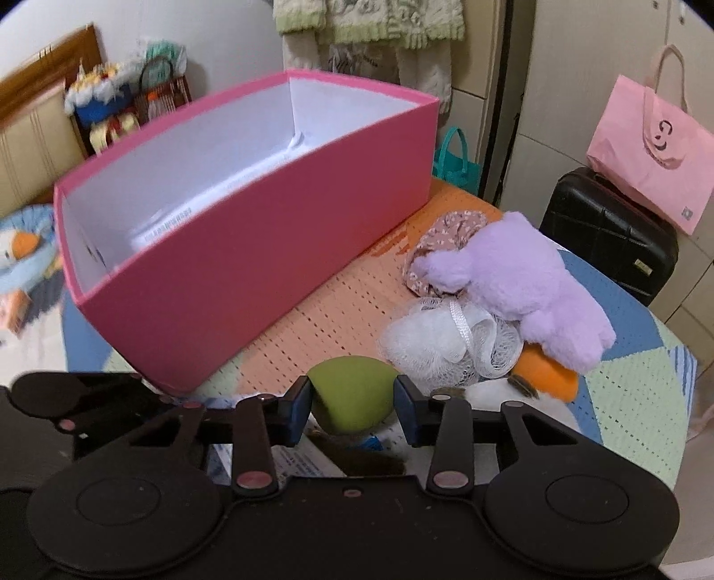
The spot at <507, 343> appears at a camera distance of 15 cm.
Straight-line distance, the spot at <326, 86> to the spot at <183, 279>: 27 cm.
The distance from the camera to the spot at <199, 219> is 14 cm.
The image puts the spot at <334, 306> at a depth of 24 cm.
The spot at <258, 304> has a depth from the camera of 20 cm.
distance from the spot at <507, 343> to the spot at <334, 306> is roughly 13 cm
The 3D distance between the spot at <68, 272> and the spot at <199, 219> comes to 8 cm.
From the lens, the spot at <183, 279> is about 15 cm away.
